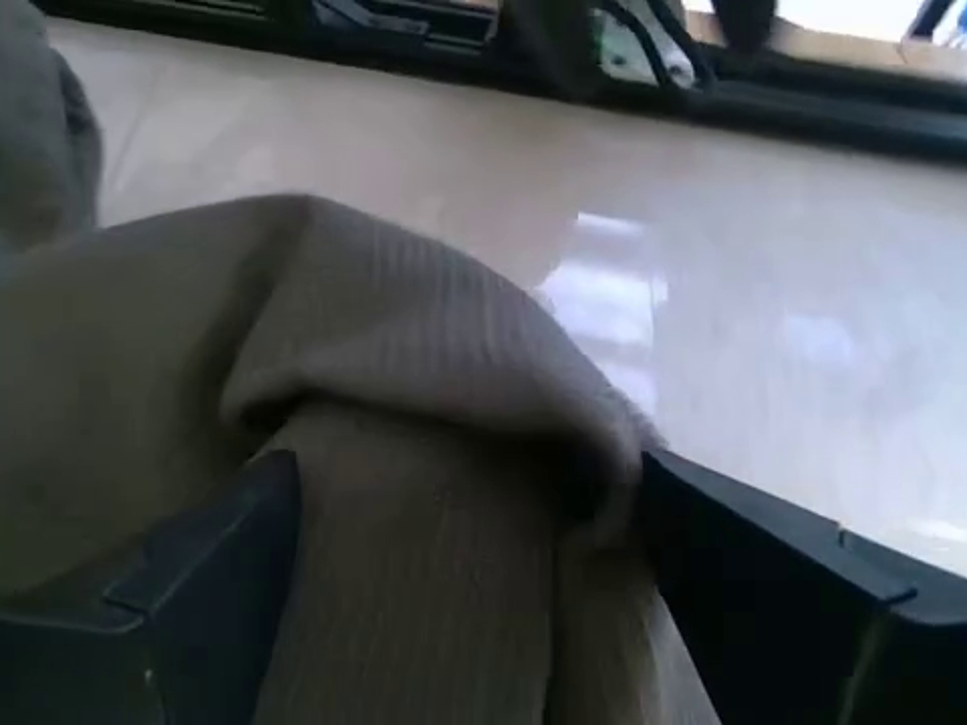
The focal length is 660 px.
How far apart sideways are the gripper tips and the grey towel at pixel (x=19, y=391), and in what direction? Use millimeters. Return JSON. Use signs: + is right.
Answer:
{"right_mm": -97}
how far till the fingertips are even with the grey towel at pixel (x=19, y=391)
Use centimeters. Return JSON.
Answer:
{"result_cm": 3.7}
